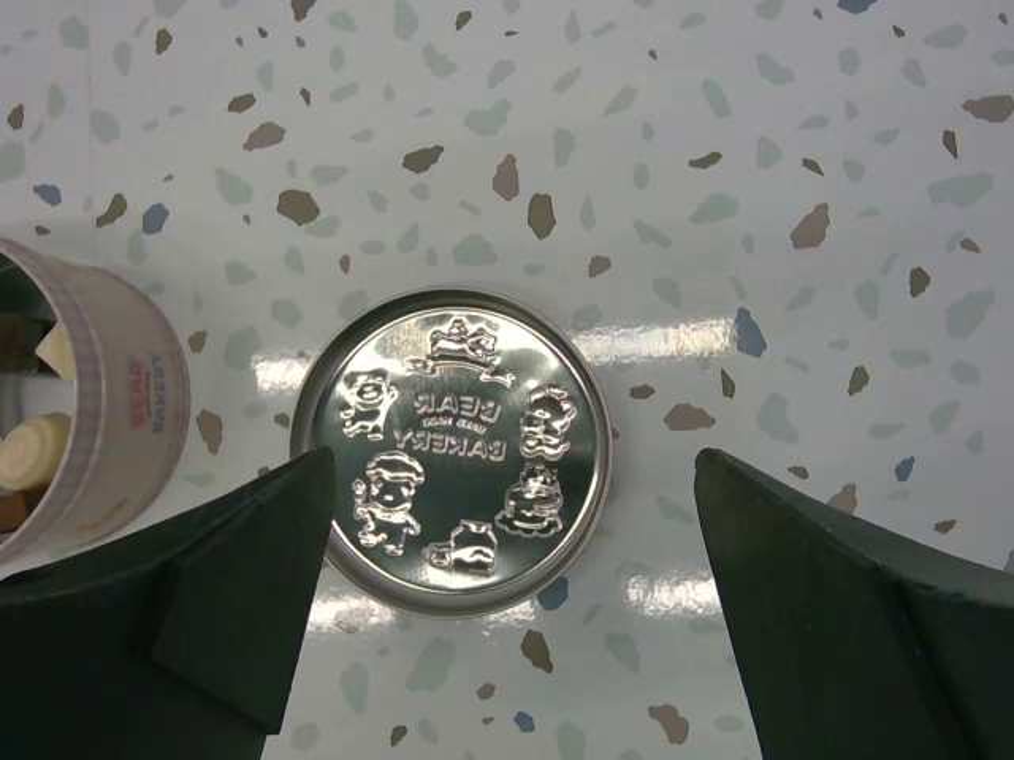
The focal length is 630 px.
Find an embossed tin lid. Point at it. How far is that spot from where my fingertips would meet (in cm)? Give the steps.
Where the fingertips would meet: at (513, 465), depth ≈ 14.9 cm
Embossed tin lid: at (455, 407), depth ≈ 27.2 cm
Forward = object depth − fingertip depth = 27.2 − 14.9 = 12.3 cm
Right of the fingertips ≈ -2.7 cm
Down from the fingertips ≈ -1.0 cm
Total distance = √(forward² + right² + down²) = √(12.3² + (-2.7)² + (-1.0)²) = 12.6 cm
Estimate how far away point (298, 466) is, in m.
0.128
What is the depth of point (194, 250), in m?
0.289
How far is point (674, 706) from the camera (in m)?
0.260
